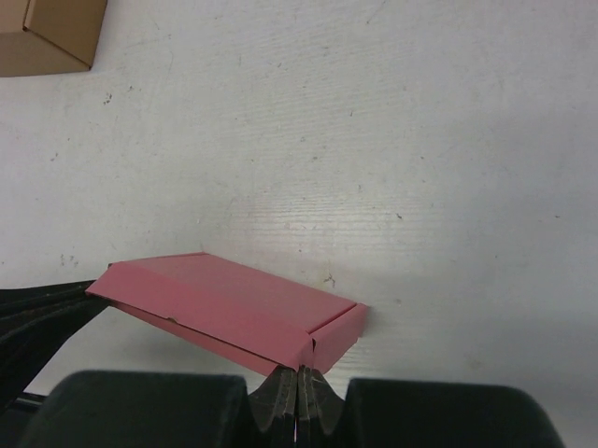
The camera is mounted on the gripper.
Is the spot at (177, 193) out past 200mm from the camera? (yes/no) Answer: yes
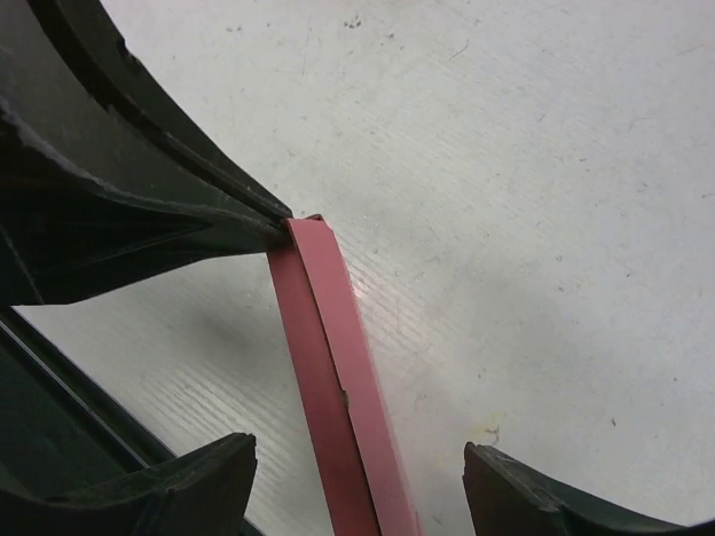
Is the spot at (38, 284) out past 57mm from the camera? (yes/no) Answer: yes
